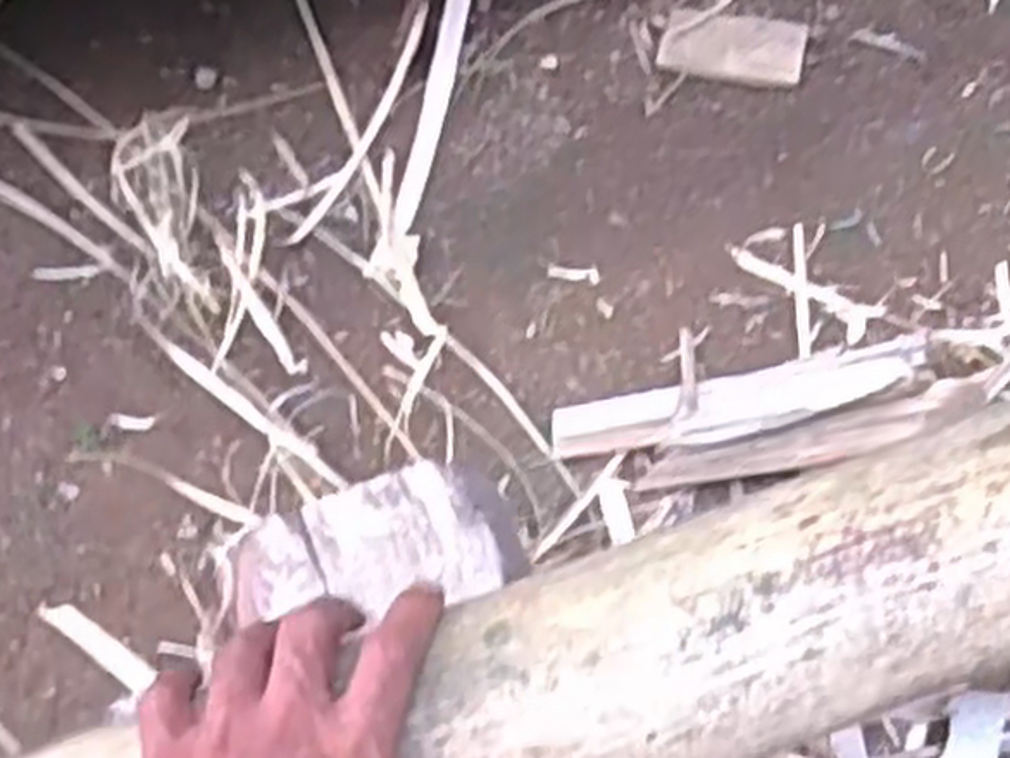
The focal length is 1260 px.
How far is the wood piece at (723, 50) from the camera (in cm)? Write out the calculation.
Opposite edges: (660, 38), (804, 58)
True size ≈ 8.6 cm
Size in the image = sqrt((804 - 660)^2 + (58 - 38)^2) = 145 px
Distance from the camera = focal length * true size / size in the image = 1260 * 8.6 / 145 = 74.7 cm
